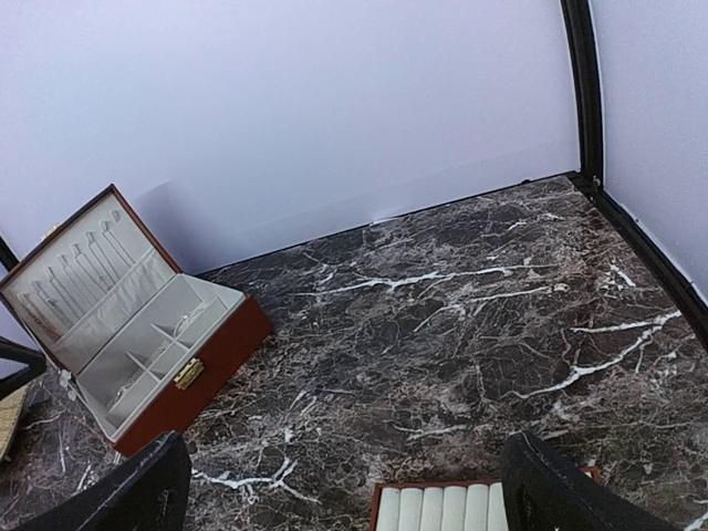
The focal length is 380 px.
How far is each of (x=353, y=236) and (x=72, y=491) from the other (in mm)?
531

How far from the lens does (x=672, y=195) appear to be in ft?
1.045

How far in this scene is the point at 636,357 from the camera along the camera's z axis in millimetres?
249

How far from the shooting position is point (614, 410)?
0.746 feet

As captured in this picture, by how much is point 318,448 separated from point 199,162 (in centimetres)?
44.9

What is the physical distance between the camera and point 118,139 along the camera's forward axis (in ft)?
1.714

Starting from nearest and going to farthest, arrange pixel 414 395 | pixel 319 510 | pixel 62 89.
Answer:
pixel 319 510 < pixel 414 395 < pixel 62 89

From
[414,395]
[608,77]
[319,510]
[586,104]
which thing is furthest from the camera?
[586,104]

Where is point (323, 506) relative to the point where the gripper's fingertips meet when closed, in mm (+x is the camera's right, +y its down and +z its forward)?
(-16, 138, 166)

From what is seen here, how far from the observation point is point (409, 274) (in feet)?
1.456

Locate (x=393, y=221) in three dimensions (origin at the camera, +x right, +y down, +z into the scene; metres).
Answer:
(0.072, -0.064, 0.547)

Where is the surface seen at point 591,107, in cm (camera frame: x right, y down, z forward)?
(35.5, -22.7, 43.2)

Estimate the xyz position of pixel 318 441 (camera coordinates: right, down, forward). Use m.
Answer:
(-0.023, 0.155, 0.310)

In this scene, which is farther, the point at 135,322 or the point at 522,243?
the point at 135,322

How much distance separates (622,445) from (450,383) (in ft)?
0.515

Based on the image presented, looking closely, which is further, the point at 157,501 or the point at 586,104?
the point at 586,104

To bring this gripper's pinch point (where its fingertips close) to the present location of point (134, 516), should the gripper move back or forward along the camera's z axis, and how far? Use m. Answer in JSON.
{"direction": "back", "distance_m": 0.030}

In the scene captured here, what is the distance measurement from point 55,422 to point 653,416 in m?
0.748

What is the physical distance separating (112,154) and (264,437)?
0.512 m

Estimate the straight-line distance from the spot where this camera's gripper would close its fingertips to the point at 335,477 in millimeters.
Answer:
220

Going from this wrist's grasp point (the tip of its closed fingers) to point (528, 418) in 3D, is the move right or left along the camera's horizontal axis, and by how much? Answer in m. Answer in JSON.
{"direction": "right", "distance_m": 0.144}

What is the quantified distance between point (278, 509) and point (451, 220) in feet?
1.326

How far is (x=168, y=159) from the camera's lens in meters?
0.545

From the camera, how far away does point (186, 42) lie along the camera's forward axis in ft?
1.429

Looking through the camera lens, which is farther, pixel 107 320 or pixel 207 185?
pixel 207 185

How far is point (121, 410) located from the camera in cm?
38.1

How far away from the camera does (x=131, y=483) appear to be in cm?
6.5
